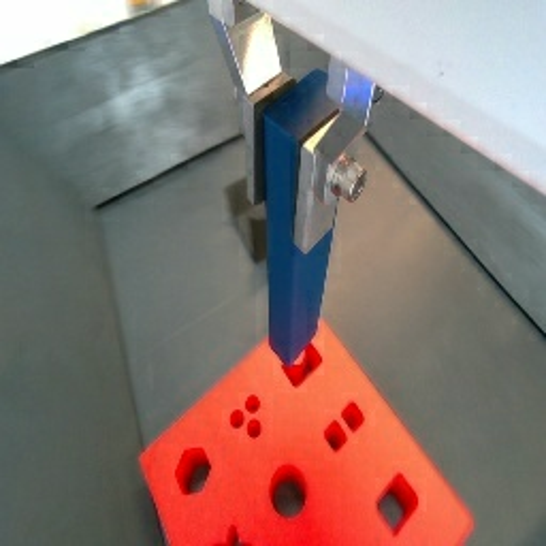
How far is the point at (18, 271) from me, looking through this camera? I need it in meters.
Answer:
The point at (18, 271) appears at a camera distance of 0.401 m.
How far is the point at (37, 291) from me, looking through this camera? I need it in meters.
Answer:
The point at (37, 291) appears at a camera distance of 0.406 m.
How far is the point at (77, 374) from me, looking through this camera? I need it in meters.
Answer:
The point at (77, 374) appears at a camera distance of 0.382 m.
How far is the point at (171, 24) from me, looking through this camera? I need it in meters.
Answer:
The point at (171, 24) appears at a camera distance of 0.605 m.
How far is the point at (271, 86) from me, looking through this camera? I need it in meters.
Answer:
The point at (271, 86) appears at a camera distance of 0.130 m.
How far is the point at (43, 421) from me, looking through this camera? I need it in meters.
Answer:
The point at (43, 421) appears at a camera distance of 0.328 m.
